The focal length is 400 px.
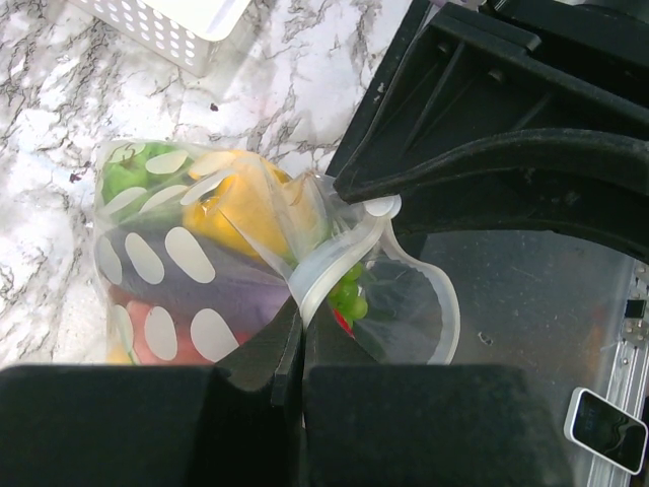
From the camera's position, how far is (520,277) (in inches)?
21.98

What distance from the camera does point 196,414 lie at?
3.3 cm

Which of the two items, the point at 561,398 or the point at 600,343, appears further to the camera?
the point at 600,343

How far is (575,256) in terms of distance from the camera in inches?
23.91

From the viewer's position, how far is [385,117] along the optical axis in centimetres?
17.0

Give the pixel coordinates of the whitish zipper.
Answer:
(335, 254)

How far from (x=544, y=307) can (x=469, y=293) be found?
0.452ft

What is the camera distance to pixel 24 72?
361mm

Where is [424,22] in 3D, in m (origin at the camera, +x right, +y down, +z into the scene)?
(0.135, -0.317, 0.553)

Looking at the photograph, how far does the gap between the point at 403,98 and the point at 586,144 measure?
8.2 centimetres

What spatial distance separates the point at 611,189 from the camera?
15.0cm

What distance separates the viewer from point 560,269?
0.591 m

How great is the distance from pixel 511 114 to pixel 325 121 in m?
0.360

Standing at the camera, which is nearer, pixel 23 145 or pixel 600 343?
pixel 23 145

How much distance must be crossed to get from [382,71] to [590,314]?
1.570ft

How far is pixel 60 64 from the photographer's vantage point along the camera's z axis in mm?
372

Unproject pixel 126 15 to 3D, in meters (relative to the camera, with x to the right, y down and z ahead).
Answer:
(-0.186, -0.215, 0.362)

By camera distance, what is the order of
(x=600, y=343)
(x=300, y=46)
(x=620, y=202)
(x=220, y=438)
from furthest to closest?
(x=600, y=343)
(x=300, y=46)
(x=620, y=202)
(x=220, y=438)
